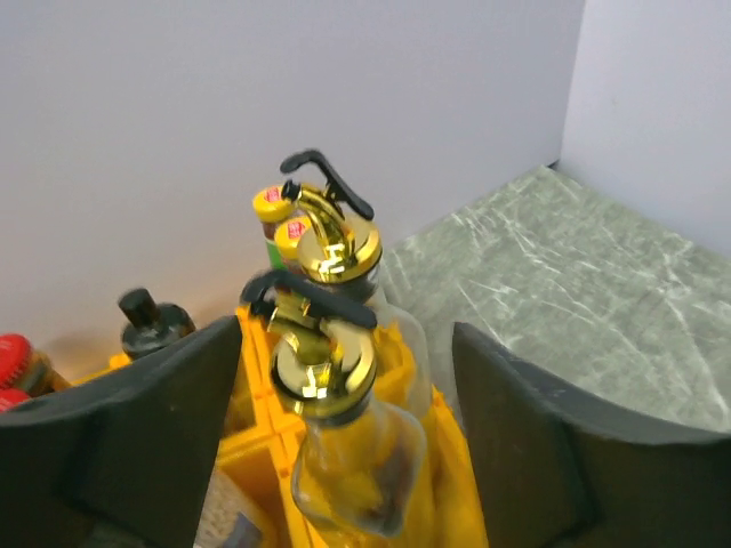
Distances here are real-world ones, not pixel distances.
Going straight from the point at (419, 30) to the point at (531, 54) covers 16.5 centimetres.
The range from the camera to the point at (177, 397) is 10.0 centimetres.
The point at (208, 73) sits 35.6 centimetres from the camera.
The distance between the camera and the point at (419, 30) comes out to 42.5 centimetres.
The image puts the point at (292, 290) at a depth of 12.6 centimetres.
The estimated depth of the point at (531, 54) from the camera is 51.0 centimetres.
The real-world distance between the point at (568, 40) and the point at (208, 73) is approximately 42.1 centimetres.
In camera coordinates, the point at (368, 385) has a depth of 14.5 centimetres.
